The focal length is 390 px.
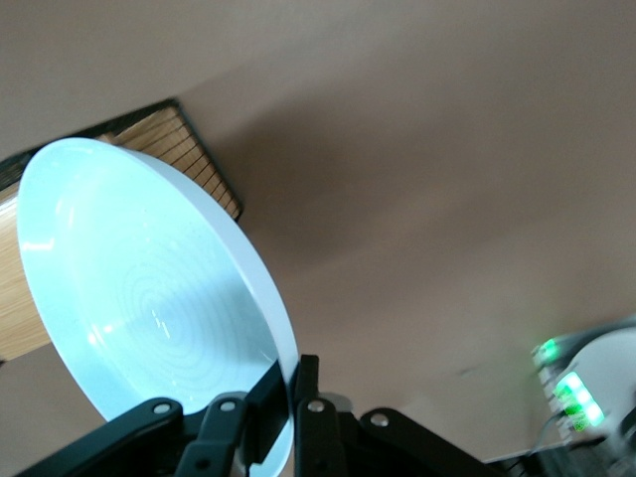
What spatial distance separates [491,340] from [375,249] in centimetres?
24.4

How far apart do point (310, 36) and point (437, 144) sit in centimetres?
18.7

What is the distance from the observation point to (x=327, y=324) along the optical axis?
0.589 metres

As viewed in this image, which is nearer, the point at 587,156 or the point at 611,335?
the point at 587,156

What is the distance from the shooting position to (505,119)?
0.432m

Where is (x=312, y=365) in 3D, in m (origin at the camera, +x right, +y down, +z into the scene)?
(-0.003, 0.049, 0.149)

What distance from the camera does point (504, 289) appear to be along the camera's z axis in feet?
1.777

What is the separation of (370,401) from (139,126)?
21.84 inches

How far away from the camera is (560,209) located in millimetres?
480

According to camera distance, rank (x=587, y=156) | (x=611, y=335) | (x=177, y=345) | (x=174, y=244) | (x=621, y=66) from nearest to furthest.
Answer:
1. (x=174, y=244)
2. (x=177, y=345)
3. (x=621, y=66)
4. (x=587, y=156)
5. (x=611, y=335)

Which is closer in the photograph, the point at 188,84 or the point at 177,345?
the point at 177,345

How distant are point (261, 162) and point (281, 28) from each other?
0.149 meters

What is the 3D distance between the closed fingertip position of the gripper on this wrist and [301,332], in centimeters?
44.3

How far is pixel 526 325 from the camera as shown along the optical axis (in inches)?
22.43

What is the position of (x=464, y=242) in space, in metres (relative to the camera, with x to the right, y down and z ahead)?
(0.191, 0.004, 0.510)

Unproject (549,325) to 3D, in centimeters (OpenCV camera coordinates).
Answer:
(34.0, 12.7, 56.7)

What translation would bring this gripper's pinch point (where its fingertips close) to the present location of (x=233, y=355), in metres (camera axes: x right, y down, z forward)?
(-0.029, -0.007, 0.013)

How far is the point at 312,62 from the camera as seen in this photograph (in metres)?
0.417

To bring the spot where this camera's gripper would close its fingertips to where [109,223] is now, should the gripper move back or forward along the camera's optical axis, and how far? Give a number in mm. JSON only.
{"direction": "forward", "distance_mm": 19}

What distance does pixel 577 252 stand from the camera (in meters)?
0.508

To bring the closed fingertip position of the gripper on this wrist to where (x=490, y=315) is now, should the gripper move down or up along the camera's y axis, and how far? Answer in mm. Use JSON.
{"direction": "down", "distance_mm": 52}

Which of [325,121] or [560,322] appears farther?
[560,322]

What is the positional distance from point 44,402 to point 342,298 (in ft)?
2.005

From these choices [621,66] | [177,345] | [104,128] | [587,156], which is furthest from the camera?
[587,156]

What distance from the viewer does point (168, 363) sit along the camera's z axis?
20.4cm

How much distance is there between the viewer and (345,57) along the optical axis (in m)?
0.412

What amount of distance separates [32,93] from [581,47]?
24.16 inches
